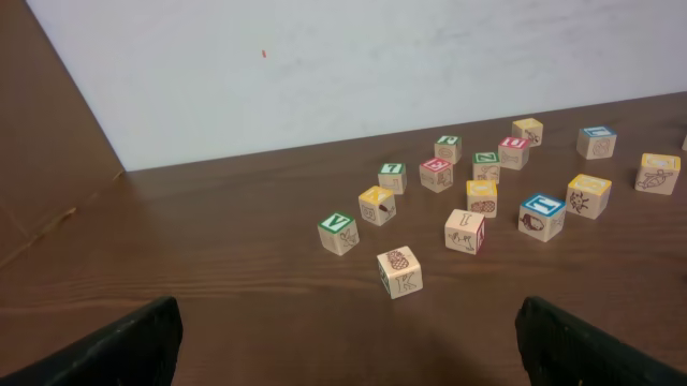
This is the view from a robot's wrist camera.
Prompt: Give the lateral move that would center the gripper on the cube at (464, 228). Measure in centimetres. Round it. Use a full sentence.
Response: Lining my fingers up with the cube at (464, 228) takes a sideways move of 11 cm right.

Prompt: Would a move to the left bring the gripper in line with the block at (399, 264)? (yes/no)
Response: no

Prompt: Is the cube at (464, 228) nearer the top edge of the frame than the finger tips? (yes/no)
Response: Yes.

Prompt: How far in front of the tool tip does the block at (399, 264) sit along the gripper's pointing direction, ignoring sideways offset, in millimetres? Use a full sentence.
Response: The gripper's remaining advance to be level with the block at (399, 264) is 171 mm.

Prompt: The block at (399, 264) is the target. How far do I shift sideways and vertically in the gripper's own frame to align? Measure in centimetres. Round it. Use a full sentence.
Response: To line the gripper up with the block at (399, 264) in its own frame, it should move 5 cm right and 11 cm down.

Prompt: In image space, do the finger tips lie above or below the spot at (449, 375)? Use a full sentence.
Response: The finger tips appear above the spot at (449, 375) in the shot.

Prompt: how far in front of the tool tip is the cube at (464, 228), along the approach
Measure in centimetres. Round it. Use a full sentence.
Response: The gripper's remaining advance to be level with the cube at (464, 228) is 21 cm.

